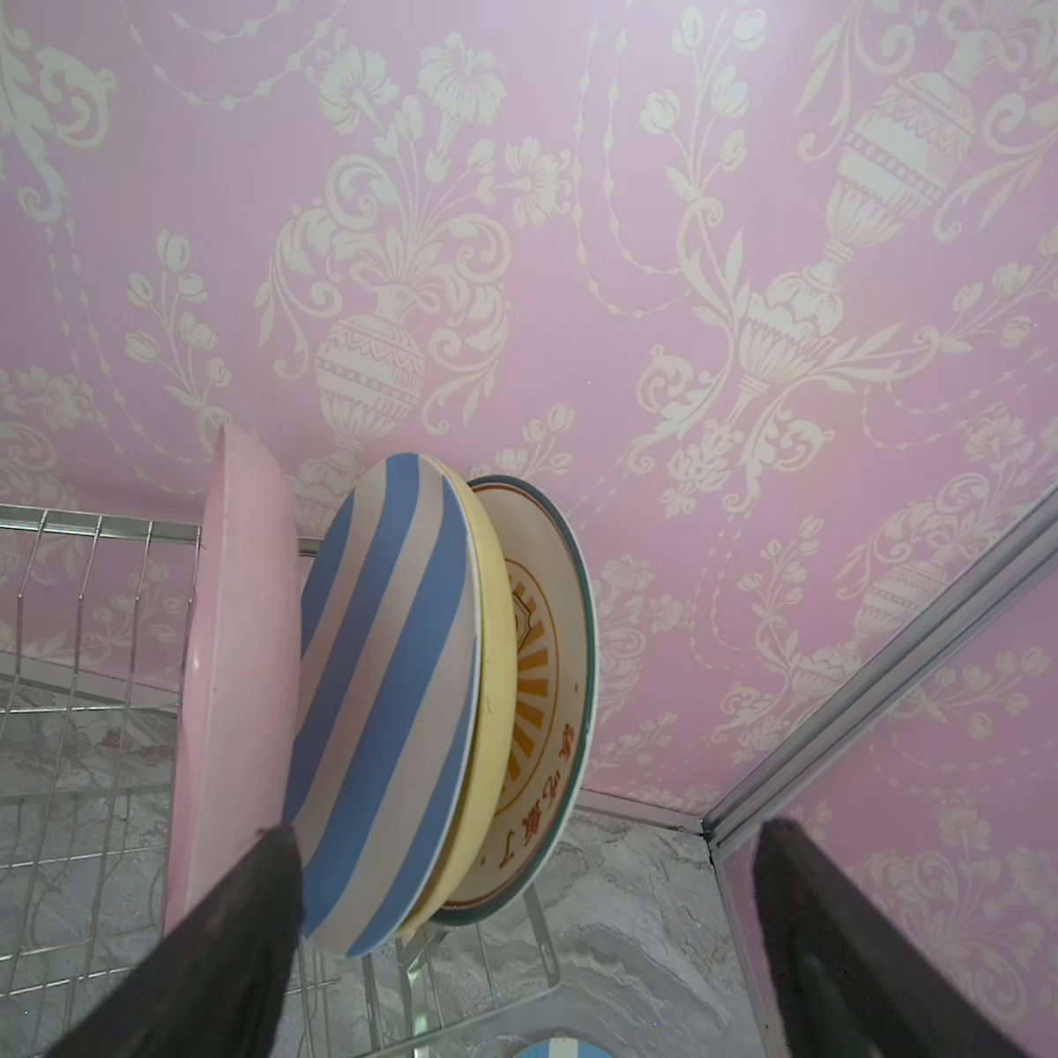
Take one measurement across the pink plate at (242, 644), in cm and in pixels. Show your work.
Real span: about 3.2 cm
Edge pixels: (185, 677), (297, 687)
Apparent span = sqrt((297 - 185)^2 + (687 - 677)^2) = 112 px
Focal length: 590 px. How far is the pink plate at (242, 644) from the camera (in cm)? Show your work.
Depth = focal length * real span / apparent span = 590 * 3.2 / 112 = 16.9 cm
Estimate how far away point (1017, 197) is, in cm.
40.7
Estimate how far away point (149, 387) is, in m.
0.454
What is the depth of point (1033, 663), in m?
0.545
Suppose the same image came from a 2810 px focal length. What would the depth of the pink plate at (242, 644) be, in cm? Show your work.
Depth = focal length * real span / apparent span = 2810 * 3.2 / 112 = 80.3 cm
